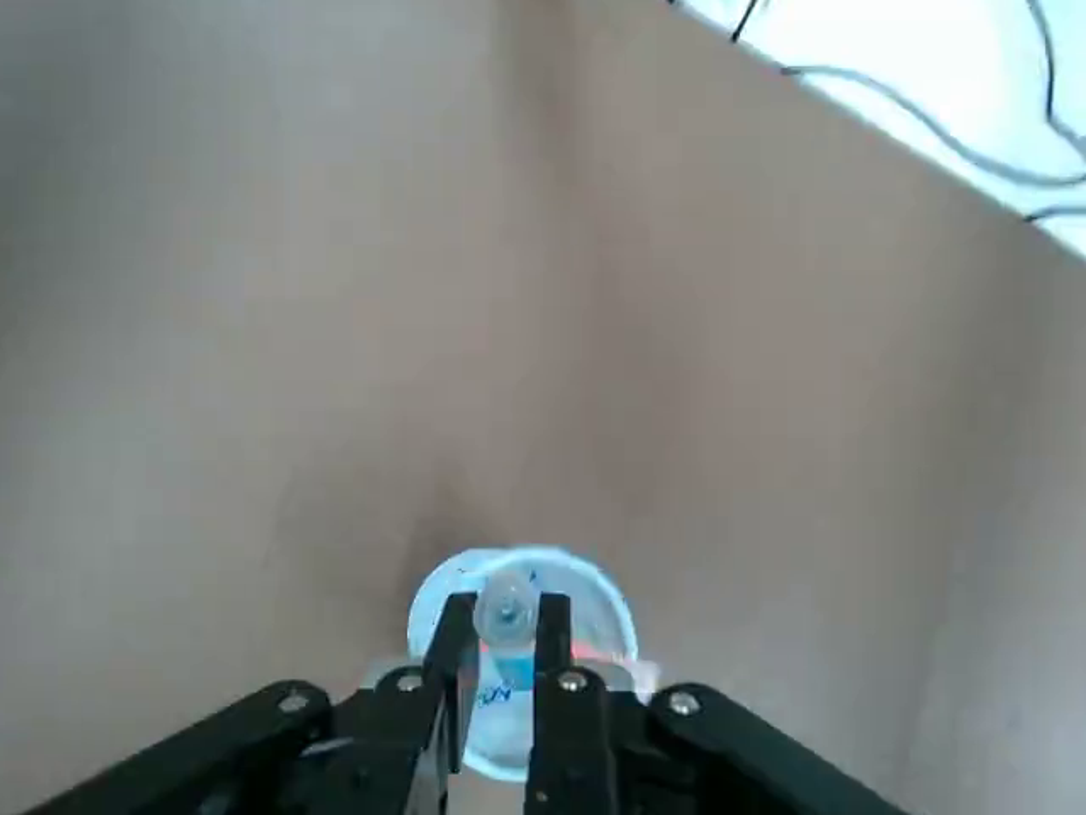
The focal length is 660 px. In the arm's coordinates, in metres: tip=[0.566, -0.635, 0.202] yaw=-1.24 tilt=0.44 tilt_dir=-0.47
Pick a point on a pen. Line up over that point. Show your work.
Pen: at (506, 612)
Going straight down, the gripper lands at: (511, 630)
Gap right in the image ~ -0.002 m
Gap up in the image ~ 0.005 m
Image right, in the arm's axes = (cos(yaw), sin(yaw)) = (cos(-1.24), sin(-1.24)) = (0.325, -0.946)
Image up, in the arm's axes = (-sin(yaw), cos(yaw)) = (0.946, 0.325)
Move = gap right * image right + gap up * image up = -0.002 * (0.325, -0.946) + 0.005 * (0.946, 0.325) = (0.004, 0.004) m
New position = tip + move = (0.566, -0.635) + (0.004, 0.004) = (0.570, -0.631) m
Distance to move = sqrt(0.004**2 + 0.004**2) = 0.006 m
Lined up to begin with (within 0.02 m)? 0.006 < 0.02, so yes
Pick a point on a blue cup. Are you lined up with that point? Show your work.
Blue cup: at (604, 622)
Going straight down, the gripper lands at: (511, 630)
Gap right in the image ~ 0.045 m
Gap up in the image ~ -0.006 m
Image right, in the arm's axes = (cos(yaw), sin(yaw)) = (cos(-1.24), sin(-1.24)) = (0.325, -0.946)
Image up, in the arm's axes = (-sin(yaw), cos(yaw)) = (0.946, 0.325)
Move = gap right * image right + gap up * image up = 0.045 * (0.325, -0.946) + (-0.006) * (0.946, 0.325) = (0.009, -0.045) m
New position = tip + move = (0.566, -0.635) + (0.009, -0.045) = (0.575, -0.680) m
Distance to move = sqrt(0.009**2 + (-0.045)**2) = 0.046 m
Lined up (within 0.02 m)? 0.046 >= 0.02, so no
